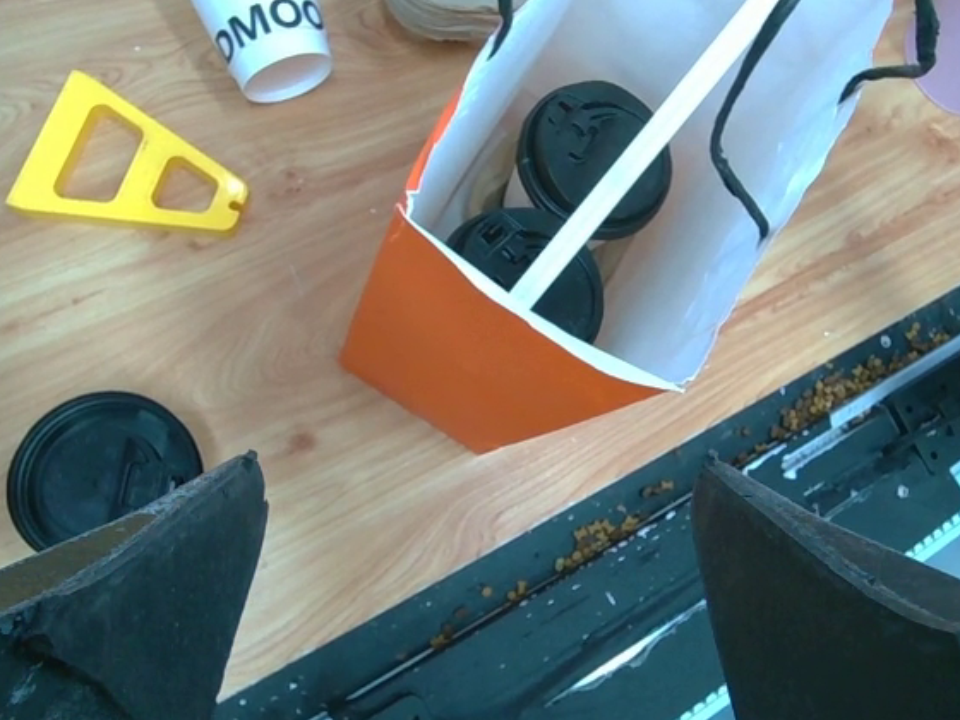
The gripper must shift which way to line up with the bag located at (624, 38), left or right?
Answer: Right, judging by the image.
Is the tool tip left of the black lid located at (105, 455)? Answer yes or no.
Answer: No.
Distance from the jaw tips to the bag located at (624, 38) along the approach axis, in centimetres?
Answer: That'd be 31.3 cm.
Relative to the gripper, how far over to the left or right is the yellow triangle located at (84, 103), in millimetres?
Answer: Maybe 244 mm left.
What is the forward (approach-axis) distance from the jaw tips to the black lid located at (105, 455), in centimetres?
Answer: 13.4 cm.
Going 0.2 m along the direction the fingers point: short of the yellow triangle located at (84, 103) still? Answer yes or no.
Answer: Yes.
